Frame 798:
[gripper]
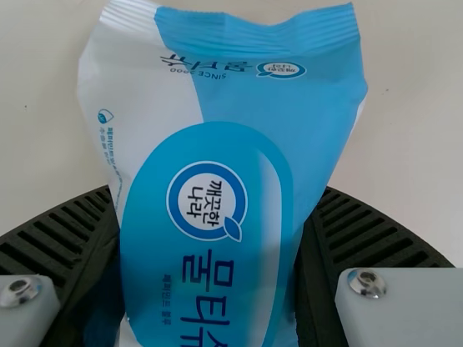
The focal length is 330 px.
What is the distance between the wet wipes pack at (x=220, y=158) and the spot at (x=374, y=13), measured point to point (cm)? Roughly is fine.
About 12 cm.
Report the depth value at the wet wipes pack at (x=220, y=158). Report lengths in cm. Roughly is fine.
About 8 cm.
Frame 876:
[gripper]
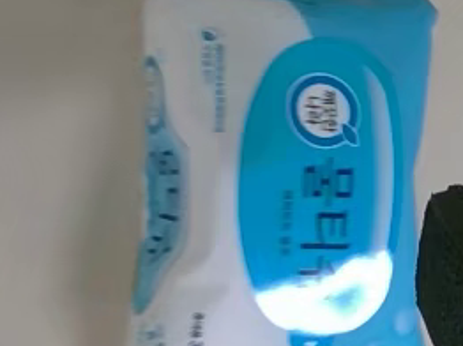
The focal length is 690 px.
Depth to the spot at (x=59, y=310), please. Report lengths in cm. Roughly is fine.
About 21 cm.
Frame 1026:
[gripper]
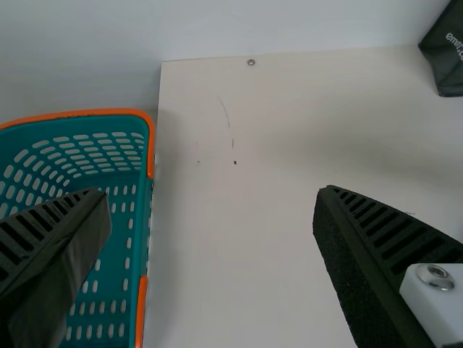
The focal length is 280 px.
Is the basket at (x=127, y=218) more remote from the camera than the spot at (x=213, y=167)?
Yes.
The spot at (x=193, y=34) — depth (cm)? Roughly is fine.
About 49 cm.
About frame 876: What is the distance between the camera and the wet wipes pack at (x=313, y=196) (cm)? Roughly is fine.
About 17 cm.
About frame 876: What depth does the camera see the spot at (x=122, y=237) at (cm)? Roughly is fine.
About 21 cm.
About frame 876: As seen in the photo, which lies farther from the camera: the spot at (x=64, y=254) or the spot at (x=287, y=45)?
The spot at (x=64, y=254).
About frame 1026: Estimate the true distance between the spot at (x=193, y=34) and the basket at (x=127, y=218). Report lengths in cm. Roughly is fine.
About 37 cm.
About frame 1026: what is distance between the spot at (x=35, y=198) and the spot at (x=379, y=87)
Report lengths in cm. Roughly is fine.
About 63 cm.
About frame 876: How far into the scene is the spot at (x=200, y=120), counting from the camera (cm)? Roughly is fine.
About 17 cm.
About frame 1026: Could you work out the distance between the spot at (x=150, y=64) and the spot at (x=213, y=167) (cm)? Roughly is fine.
About 26 cm.
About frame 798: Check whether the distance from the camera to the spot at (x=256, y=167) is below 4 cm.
No.
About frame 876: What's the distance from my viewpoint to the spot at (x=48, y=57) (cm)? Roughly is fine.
About 20 cm.
